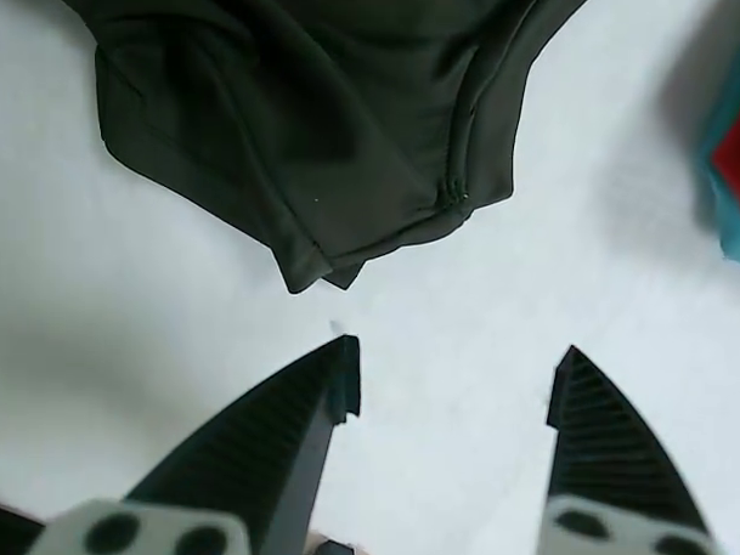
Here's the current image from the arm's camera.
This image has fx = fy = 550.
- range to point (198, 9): 0.180 m
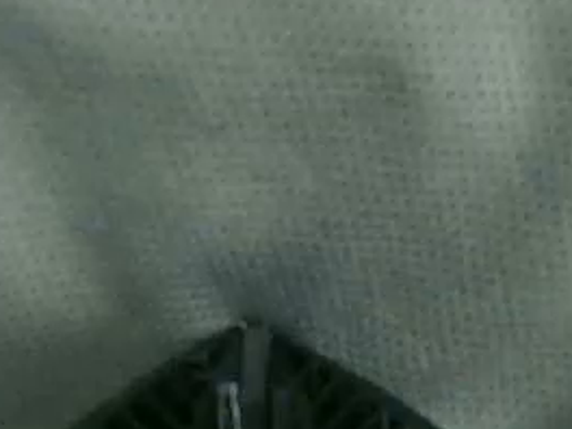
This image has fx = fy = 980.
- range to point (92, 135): 0.120 m
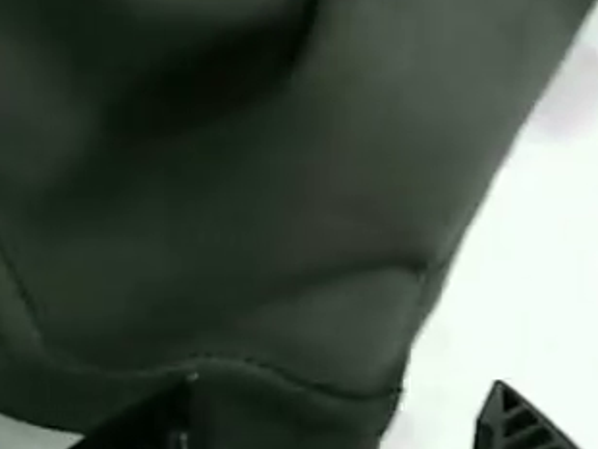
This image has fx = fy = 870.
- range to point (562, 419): 0.156 m
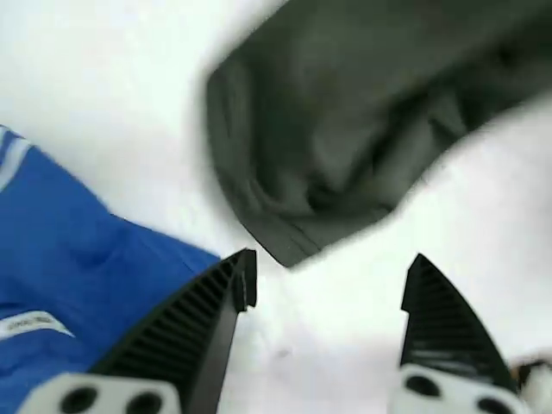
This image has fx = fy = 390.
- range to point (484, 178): 0.210 m
